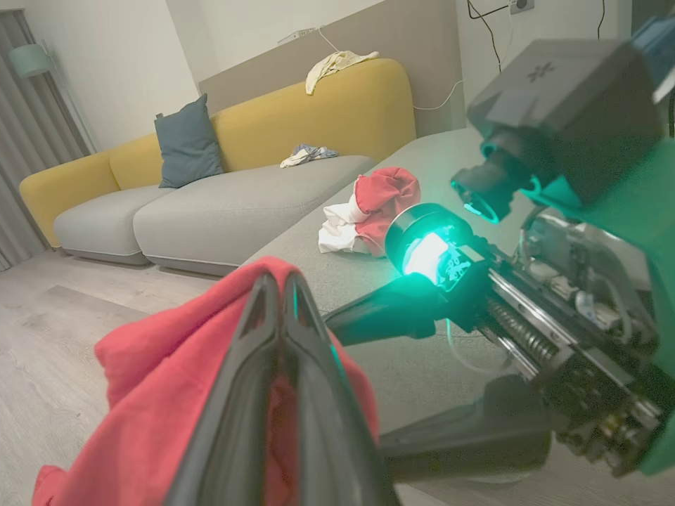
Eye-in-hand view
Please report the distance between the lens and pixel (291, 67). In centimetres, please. 173.4 cm from the camera.
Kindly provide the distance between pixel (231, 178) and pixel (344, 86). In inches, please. 25.1 in
